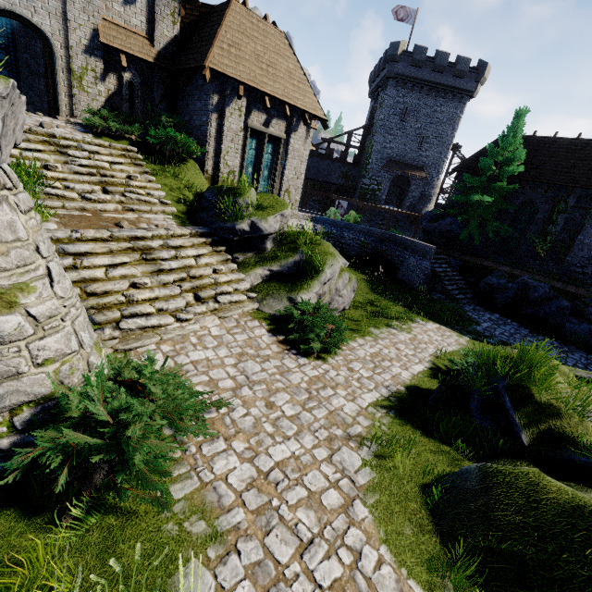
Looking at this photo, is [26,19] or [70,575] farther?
[26,19]

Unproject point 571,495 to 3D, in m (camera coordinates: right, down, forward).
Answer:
(3.73, 2.70, 4.01)

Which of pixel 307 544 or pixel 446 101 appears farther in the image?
pixel 446 101

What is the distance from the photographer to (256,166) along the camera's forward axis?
1477 cm

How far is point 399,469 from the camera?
4984mm

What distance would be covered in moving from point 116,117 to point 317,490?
13953 millimetres

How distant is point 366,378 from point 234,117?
39.1ft

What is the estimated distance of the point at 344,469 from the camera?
15.5 feet

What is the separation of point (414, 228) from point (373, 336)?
32.6 meters

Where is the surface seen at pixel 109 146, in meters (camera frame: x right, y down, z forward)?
(-6.31, -5.06, 10.02)

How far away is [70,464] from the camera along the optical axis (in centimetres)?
329

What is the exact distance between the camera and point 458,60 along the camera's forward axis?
109ft

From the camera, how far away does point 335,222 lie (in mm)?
20500

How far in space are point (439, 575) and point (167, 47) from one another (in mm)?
18134

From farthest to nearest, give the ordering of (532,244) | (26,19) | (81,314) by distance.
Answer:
(532,244)
(26,19)
(81,314)

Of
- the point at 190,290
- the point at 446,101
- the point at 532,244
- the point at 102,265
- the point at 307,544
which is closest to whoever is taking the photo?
the point at 307,544

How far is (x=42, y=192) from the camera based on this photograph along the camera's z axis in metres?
7.42

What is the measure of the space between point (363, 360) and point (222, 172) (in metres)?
10.3

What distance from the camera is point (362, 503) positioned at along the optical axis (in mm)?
4238

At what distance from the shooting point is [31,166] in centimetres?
723

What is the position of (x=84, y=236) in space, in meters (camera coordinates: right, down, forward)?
(-4.80, -1.36, 6.72)

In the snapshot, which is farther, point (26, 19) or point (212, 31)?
point (212, 31)

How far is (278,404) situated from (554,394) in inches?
226
